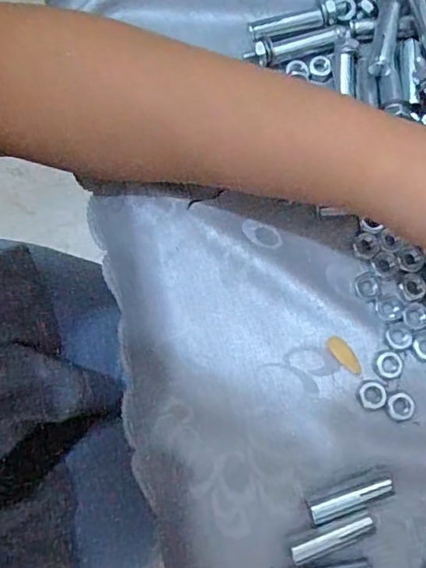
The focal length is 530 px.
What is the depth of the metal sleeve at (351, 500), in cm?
23.8
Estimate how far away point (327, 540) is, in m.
0.231
